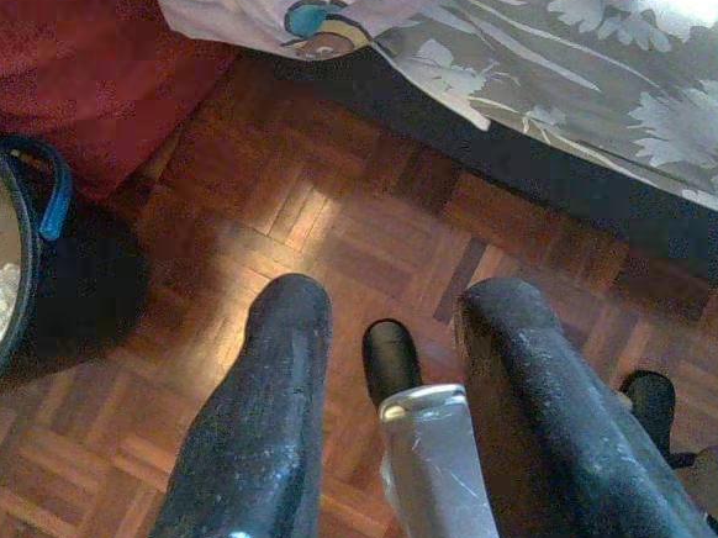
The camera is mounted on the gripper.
Question: Is the spot at [499, 70] more in the foreground than the spot at [199, 100]?
Options: Yes | No
Answer: Yes

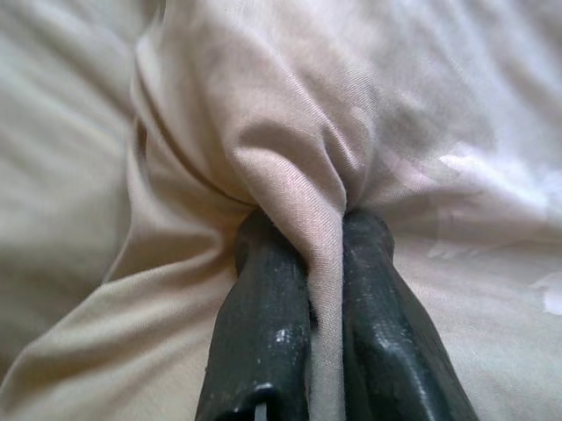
Question: Is the spot at [140, 344] more in the foreground than the spot at [277, 190]?
Options: No | Yes
Answer: No

